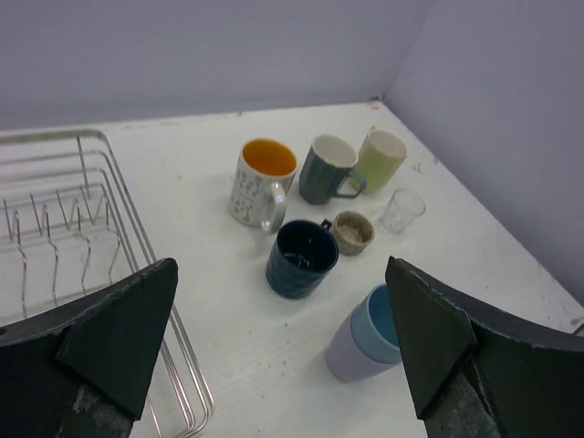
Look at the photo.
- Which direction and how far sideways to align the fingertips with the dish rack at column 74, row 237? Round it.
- The left/right gap between the gripper fingers and the dish rack at column 74, row 237 measures 30 cm left.
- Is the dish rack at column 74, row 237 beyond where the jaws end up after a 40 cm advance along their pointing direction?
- no
